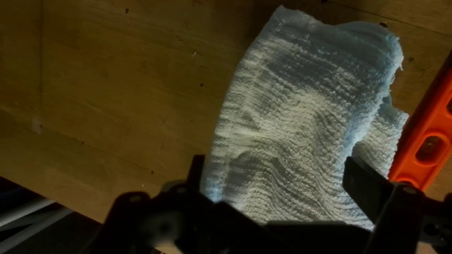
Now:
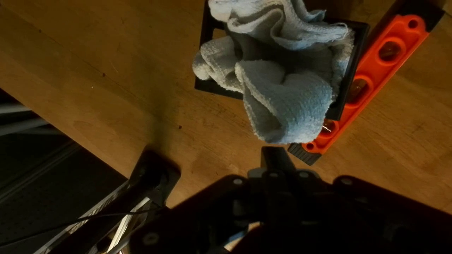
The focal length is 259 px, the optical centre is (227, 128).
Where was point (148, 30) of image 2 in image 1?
[190, 124]
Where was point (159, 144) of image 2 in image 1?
hidden
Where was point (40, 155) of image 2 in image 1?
[86, 236]
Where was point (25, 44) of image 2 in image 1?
[70, 157]
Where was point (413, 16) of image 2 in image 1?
out of view
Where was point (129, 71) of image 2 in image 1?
[177, 165]
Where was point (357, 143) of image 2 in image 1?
[439, 197]
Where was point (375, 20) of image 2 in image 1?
[431, 75]
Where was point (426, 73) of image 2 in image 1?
out of view
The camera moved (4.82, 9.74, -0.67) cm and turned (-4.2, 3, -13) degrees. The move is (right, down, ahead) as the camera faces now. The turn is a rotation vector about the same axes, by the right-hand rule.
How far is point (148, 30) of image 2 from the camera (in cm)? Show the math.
Same point in image 1: (190, 124)
Lens distortion: small
With the camera's turn undone = (190, 124) rotated by (4.2, -3, 13) degrees = (180, 95)
Shift in y = 95 - 30 = 65 px
Pixels from centre = 95 - 128 = -33 px
Depth = (focal length · move down - pixels from centre · move ahead) / shift = (259 · 9.74 - (-33) · (-0.67)) / 65 = (2522.66 - 22.11) / 65 = 2500.55 / 65 = 38.5 cm
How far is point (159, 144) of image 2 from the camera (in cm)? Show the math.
Same point in image 1: hidden, so can't triangulate
Depth ≈ 44.0 cm
